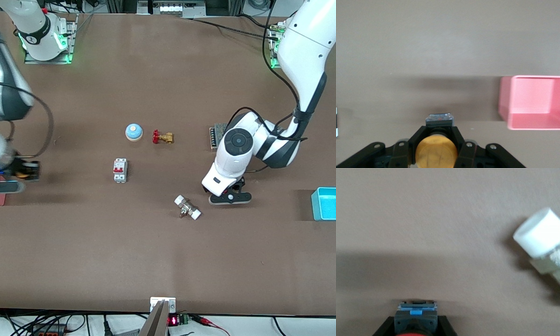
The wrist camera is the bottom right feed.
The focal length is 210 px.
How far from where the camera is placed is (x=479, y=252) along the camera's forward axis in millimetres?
181

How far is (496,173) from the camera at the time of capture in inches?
7.11

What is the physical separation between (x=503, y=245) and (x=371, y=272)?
11.6cm

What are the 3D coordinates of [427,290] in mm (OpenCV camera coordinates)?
(-18, 33, 179)

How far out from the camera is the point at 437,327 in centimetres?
14.5

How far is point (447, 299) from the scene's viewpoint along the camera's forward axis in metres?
0.180

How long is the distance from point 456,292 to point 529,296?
63mm

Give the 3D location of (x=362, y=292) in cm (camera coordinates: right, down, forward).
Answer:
(-7.4, 3.5, 17.4)

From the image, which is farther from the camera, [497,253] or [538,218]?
[497,253]

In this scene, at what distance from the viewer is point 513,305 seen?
185 mm

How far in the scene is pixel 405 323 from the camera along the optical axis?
13.5cm

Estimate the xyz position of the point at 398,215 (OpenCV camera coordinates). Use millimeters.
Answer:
(-42, -31, 175)

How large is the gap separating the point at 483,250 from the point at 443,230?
3.9cm

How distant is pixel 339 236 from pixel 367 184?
51 mm

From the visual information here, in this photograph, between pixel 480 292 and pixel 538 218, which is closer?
pixel 538 218

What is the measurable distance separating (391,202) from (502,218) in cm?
9.6

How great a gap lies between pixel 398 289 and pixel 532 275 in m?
0.117

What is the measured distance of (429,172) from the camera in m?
0.176

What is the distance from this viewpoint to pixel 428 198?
17.6cm

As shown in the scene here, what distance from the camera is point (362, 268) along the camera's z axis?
0.568ft
